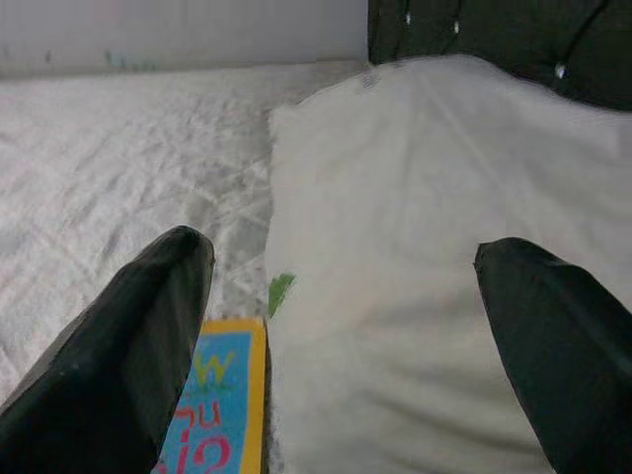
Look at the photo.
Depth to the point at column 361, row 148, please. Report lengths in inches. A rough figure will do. 13
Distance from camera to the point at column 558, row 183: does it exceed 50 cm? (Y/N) N
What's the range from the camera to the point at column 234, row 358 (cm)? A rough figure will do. 35
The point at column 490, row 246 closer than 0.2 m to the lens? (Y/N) Y
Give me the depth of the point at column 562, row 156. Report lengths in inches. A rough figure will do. 10
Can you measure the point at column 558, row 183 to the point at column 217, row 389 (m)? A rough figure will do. 0.28
